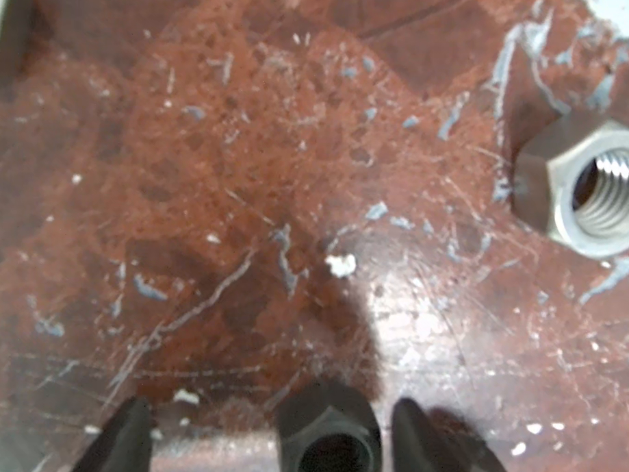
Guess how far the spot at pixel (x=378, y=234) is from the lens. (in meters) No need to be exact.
around 0.10 m
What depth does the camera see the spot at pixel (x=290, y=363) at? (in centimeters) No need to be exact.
around 10 cm
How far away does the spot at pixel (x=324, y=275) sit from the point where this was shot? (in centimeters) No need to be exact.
around 10 cm
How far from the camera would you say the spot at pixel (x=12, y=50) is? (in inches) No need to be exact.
around 3 in
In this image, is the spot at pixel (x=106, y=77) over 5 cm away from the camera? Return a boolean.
true
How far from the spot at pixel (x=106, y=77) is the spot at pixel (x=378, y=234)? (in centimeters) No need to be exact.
around 6 cm
